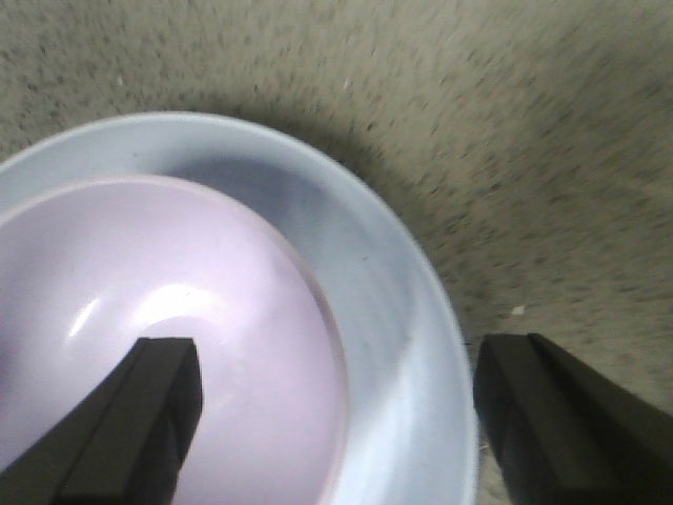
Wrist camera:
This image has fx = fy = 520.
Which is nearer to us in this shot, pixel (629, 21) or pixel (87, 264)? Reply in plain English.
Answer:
Pixel (87, 264).
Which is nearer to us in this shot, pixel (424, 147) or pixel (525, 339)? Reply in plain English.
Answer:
Pixel (525, 339).
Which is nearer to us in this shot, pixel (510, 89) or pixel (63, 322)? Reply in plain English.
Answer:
Pixel (63, 322).
